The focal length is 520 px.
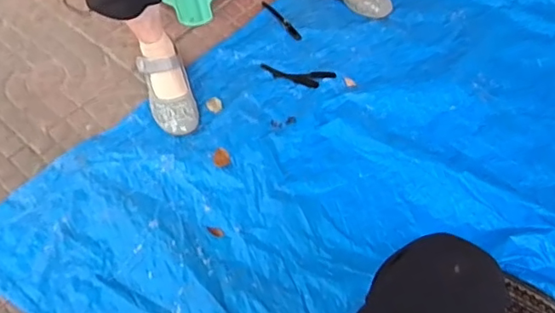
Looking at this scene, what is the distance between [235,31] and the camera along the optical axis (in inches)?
47.02

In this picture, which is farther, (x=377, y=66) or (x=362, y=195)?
(x=377, y=66)

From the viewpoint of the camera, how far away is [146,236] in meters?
0.94

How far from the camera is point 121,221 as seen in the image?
37.67 inches

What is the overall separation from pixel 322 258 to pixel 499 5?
0.78 m

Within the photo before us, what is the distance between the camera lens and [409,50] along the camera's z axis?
46.09 inches

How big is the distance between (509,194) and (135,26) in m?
0.75

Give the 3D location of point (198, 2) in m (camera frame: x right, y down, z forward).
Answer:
(-0.160, -0.321, 1.184)

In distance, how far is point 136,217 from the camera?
960 millimetres

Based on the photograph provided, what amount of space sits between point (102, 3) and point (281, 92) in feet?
1.25

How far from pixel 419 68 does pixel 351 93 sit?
0.17 metres

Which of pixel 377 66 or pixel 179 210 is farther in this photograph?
pixel 377 66

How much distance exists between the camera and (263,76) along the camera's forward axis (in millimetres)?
1134

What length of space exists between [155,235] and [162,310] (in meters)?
0.13

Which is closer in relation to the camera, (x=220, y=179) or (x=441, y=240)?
(x=441, y=240)

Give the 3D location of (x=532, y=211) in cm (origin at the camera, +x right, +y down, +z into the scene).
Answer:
(47.0, 10.1, 91.1)

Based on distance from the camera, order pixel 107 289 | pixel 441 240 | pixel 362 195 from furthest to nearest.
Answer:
pixel 362 195 > pixel 107 289 > pixel 441 240

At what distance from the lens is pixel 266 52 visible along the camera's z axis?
3.816 feet

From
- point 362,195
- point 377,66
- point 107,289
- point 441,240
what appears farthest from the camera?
point 377,66

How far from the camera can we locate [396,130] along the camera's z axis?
1.07 m

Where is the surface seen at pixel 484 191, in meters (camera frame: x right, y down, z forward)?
(0.392, 0.065, 0.949)

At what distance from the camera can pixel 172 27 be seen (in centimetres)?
120.6

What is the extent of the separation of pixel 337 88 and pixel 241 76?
0.20m
